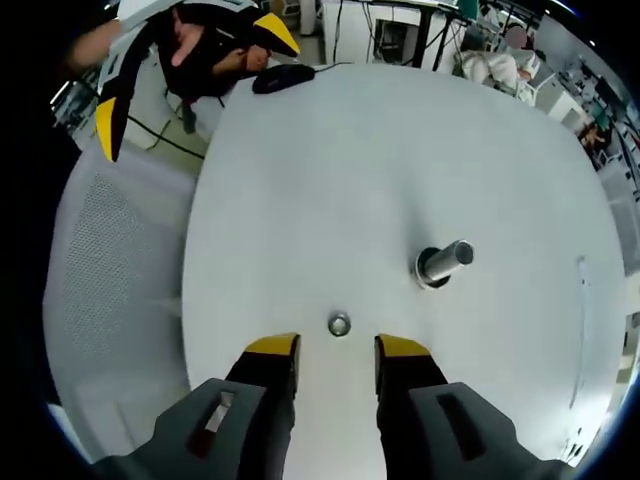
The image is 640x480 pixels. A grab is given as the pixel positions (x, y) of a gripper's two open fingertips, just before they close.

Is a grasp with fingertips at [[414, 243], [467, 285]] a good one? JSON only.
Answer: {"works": true}

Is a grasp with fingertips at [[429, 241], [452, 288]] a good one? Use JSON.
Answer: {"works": true}

